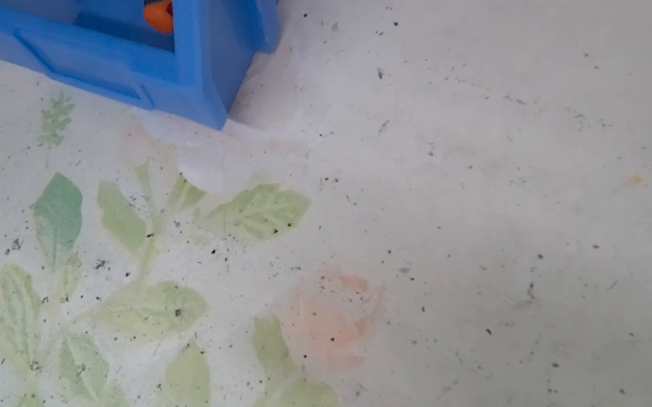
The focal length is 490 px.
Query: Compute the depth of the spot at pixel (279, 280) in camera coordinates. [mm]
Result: 231 mm.
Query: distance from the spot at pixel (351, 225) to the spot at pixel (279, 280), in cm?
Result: 4.2 cm.
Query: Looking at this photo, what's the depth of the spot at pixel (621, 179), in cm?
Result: 23.4 cm.
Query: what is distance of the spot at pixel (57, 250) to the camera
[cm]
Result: 24.5 cm.
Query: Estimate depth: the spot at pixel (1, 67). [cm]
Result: 28.8 cm.
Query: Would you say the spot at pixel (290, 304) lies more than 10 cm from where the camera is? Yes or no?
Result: Yes.
